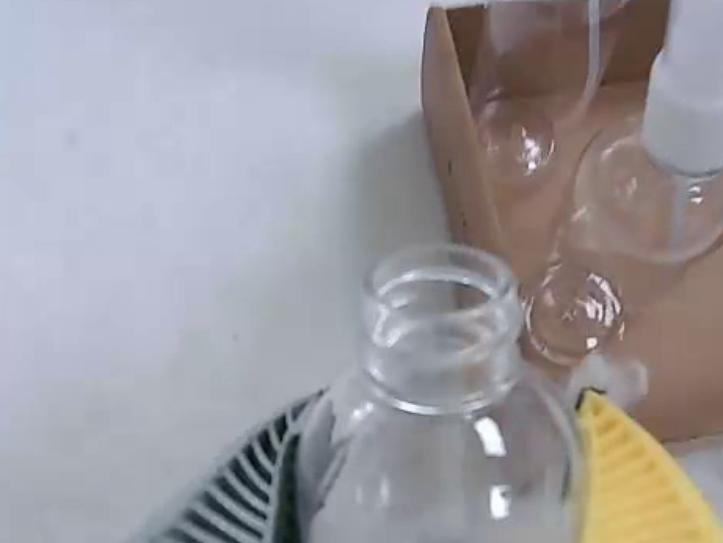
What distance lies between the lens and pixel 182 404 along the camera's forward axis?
26.7 centimetres

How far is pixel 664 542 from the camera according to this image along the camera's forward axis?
0.339 feet

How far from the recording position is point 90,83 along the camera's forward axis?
13.39 inches

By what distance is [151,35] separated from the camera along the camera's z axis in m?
0.351

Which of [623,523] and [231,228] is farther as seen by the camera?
[231,228]

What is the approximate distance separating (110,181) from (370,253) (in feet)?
0.384

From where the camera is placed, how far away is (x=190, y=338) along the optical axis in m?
0.279

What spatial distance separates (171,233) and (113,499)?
10.7 centimetres

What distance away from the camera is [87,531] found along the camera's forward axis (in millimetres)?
249

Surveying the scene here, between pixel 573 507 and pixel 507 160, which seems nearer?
pixel 573 507

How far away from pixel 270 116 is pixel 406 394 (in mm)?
227

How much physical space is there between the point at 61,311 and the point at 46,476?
0.064 meters

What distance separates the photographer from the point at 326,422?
0.130 metres

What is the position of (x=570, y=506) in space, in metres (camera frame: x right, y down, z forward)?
(0.036, 0.041, 0.120)

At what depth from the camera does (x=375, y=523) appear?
0.118 metres

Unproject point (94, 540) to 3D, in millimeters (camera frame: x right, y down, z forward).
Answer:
(-91, 92, 248)

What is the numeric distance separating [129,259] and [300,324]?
3.01 inches

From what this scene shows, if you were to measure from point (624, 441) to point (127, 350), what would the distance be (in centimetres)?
20.4

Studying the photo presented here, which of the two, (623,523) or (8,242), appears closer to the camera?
(623,523)

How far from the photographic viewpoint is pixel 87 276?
0.966 ft

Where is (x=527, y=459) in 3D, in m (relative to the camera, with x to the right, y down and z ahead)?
(0.029, 0.033, 0.121)
